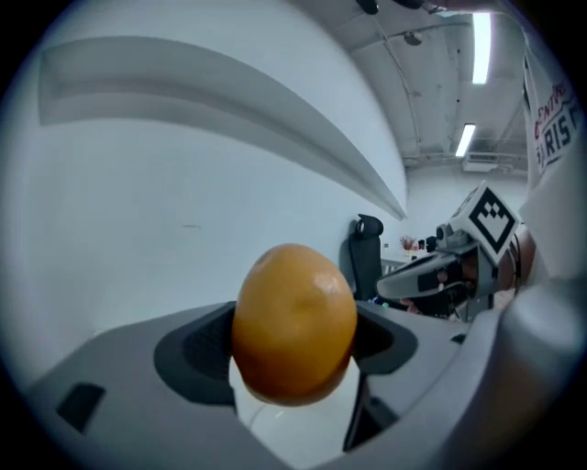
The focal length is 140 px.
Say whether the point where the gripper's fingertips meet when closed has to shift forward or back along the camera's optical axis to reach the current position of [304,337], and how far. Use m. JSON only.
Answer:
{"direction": "back", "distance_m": 0.051}

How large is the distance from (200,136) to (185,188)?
0.17m

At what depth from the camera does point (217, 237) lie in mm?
380

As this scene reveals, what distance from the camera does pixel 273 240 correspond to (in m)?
0.52

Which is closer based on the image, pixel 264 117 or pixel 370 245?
pixel 264 117

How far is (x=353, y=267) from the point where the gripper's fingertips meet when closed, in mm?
821

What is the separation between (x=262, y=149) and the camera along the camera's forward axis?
456mm

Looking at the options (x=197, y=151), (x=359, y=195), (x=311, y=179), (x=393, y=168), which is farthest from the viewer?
(x=393, y=168)

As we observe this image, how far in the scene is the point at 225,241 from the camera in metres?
0.40

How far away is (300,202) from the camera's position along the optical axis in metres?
0.60

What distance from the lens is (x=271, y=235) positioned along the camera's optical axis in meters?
0.51

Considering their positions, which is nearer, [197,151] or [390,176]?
[197,151]

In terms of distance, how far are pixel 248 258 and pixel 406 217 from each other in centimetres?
385.5

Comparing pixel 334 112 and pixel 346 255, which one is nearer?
pixel 334 112

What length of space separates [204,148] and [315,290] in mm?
467

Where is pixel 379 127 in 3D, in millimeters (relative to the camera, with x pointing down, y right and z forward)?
(-1090, 884, 1055)

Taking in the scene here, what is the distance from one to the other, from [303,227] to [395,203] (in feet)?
6.53

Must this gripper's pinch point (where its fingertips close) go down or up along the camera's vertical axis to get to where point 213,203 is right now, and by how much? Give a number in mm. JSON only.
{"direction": "up", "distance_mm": 144}

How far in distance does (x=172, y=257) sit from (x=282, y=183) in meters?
0.45

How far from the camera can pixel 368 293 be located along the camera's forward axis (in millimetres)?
857

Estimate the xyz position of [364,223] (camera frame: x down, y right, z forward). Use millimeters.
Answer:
(-74, 490, 871)

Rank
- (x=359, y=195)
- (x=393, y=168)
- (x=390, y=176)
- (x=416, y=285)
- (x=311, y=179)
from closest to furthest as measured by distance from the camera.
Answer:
(x=416, y=285), (x=311, y=179), (x=359, y=195), (x=390, y=176), (x=393, y=168)

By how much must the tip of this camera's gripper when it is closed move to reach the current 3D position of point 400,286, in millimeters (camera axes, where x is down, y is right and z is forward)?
(11, 125, 29)

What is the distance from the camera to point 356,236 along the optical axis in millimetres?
876

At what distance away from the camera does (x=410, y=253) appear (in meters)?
1.24

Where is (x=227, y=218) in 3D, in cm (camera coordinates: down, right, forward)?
(-5.0, -19.5, 39.7)

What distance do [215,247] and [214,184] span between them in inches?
7.33
